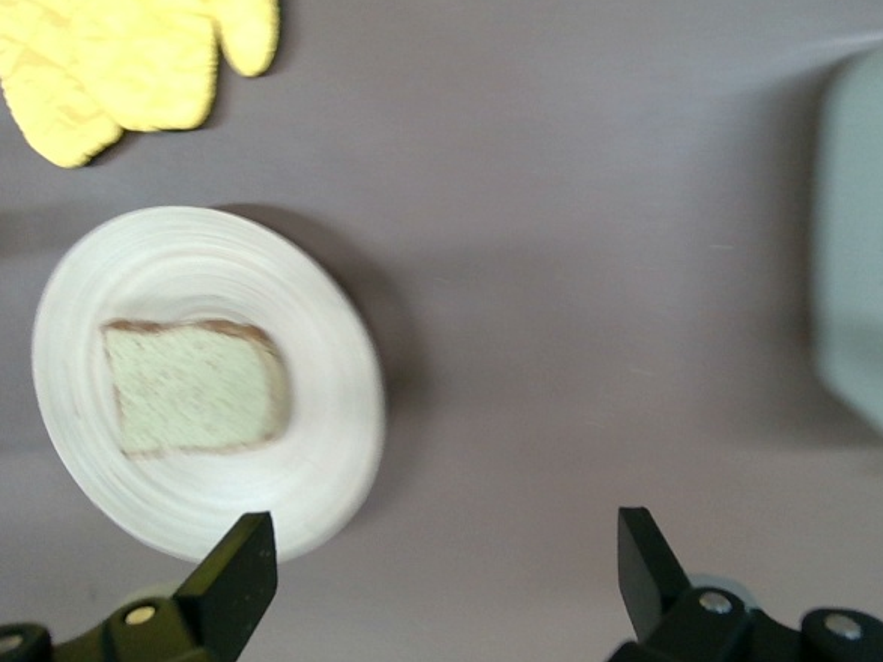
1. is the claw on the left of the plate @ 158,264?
No.
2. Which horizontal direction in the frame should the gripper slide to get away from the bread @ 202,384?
right
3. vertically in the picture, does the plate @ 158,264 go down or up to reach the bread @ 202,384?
down
